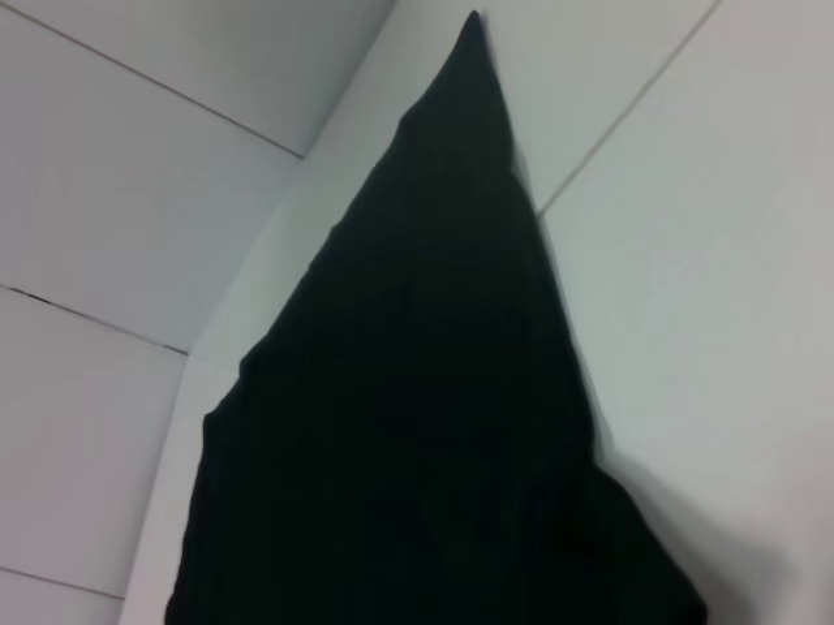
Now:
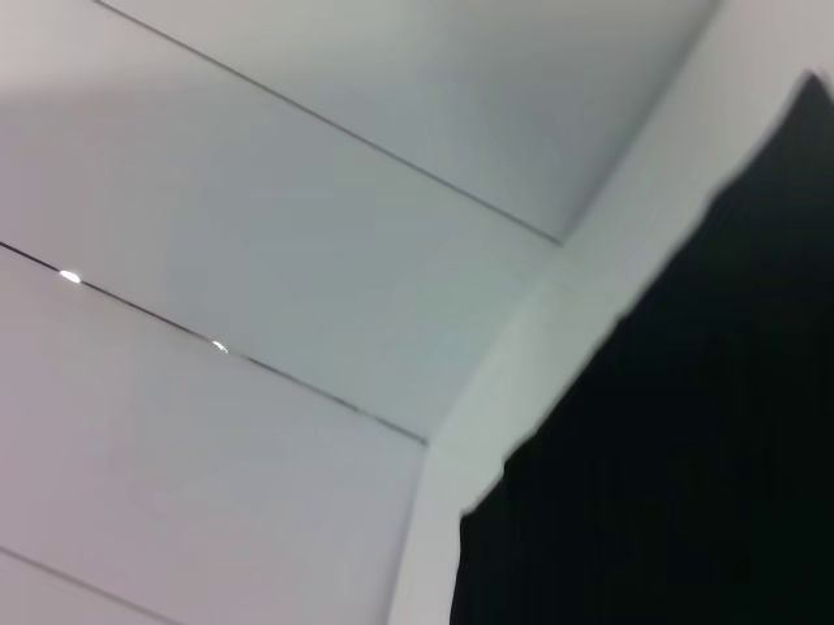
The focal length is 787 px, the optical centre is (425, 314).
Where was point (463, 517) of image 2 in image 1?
[206, 416]
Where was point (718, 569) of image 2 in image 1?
[364, 435]
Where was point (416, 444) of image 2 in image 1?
[178, 356]
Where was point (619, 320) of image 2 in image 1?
[333, 231]
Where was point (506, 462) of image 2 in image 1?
[242, 368]
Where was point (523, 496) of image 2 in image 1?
[250, 394]
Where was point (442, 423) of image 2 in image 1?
[200, 334]
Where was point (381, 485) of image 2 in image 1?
[137, 396]
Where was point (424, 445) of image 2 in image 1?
[184, 356]
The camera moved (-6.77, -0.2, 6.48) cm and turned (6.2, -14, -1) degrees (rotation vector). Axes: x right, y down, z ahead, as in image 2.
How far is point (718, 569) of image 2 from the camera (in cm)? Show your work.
Match in image 1: (364, 435)
Lens distortion: small
Without the rotation = (364, 435) rotated by (-6.2, 14, 1) degrees = (556, 527)
Shift in x = 556 - 718 = -162 px
Pixels from centre = 556 - 425 = 131 px
Depth = (focal length × move right - pixels from centre × move ahead) / shift = (787 × (-6.77) - 131 × 6.48) / (-162) = (-5327.99 - 848.88) / (-162) = -6176.87 / (-162) = 38.1 cm
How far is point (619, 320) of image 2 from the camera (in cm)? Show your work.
Match in image 1: (333, 231)
Lens distortion: small
Without the rotation = (333, 231) rotated by (-6.2, 14, 1) degrees = (527, 317)
Shift in x = 527 - 619 = -92 px
Pixels from centre = 527 - 425 = 102 px
Depth = (focal length × move right - pixels from centre × move ahead) / shift = (787 × (-6.77) - 102 × 6.48) / (-92) = (-5327.99 - 660.96) / (-92) = -5988.95 / (-92) = 65.1 cm
